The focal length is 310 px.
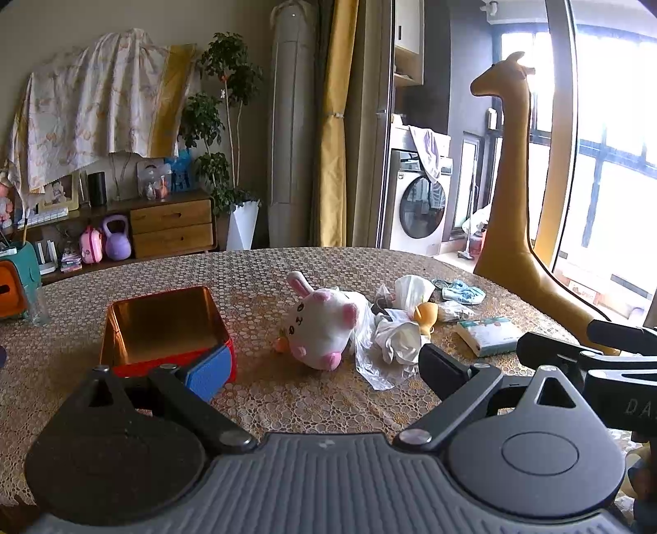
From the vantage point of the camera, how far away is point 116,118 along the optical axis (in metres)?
1.358

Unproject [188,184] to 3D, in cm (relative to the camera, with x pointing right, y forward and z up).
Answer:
(-91.6, 185.7, 59.5)

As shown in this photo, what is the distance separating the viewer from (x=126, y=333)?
446 millimetres

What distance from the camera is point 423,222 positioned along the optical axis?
7.238 ft

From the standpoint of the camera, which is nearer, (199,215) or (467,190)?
(199,215)

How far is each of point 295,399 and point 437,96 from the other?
8.423ft

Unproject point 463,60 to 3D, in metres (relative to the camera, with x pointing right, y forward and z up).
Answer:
(1.174, 1.938, 1.804)

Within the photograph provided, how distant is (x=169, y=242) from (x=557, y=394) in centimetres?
188.6

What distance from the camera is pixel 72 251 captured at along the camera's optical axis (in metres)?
1.398

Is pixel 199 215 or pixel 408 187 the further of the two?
pixel 408 187

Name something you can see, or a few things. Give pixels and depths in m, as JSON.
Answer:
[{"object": "plump white plush rabbit", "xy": [320, 328], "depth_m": 0.389}, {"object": "flat tissue packet", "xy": [488, 335], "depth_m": 0.464}, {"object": "square metal tin", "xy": [164, 324], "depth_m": 0.474}, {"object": "twisted white tissue", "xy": [410, 287], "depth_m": 0.593}, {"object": "round table", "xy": [263, 267], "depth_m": 0.749}, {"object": "wadded white cloth", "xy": [400, 335], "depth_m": 0.425}]

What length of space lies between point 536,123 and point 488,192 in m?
0.902

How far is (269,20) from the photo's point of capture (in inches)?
61.10

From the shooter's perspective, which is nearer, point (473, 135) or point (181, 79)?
point (181, 79)

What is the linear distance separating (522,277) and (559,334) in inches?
16.39

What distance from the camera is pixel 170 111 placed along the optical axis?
1.549 metres

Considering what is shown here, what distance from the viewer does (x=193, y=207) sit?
166.5 cm

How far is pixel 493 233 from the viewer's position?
0.964 m
